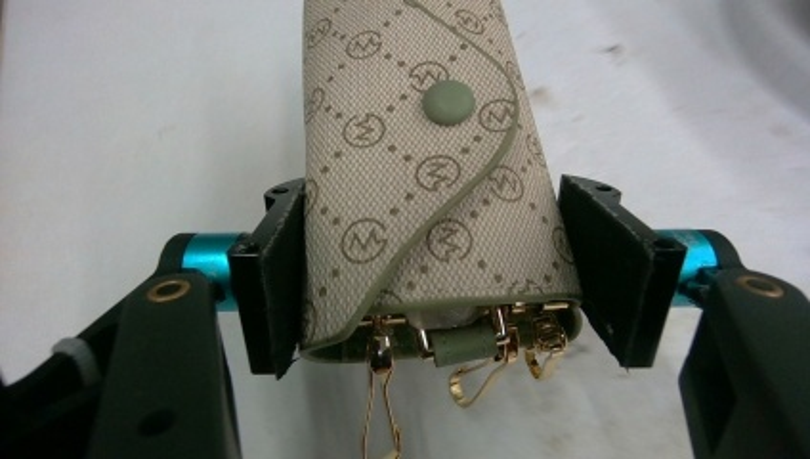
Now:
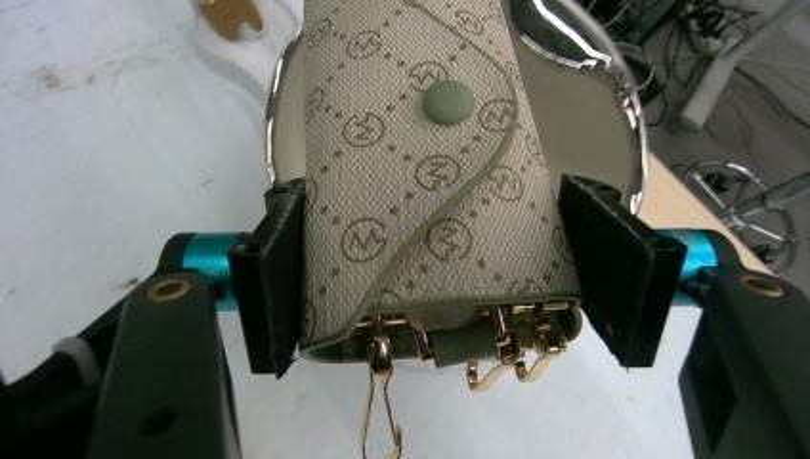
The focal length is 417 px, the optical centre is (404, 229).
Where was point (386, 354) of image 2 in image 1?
on the gripper
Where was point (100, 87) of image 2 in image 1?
out of view
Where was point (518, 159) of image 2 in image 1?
moved
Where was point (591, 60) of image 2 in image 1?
out of view
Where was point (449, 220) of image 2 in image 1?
moved
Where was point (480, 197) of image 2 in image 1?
moved
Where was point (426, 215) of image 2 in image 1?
moved
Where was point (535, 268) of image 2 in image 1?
moved
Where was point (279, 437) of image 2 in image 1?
[788, 194]
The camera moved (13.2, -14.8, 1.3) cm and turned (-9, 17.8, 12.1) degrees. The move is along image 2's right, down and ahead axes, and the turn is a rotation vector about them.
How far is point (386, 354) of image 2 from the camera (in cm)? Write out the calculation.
Match in image 1: it moves with the camera, so can't triangulate
Depth by eye ≈ 8.1 cm
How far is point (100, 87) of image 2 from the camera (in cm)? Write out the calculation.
Match in image 1: out of view, so can't triangulate
Depth by eye ≈ 21.2 cm
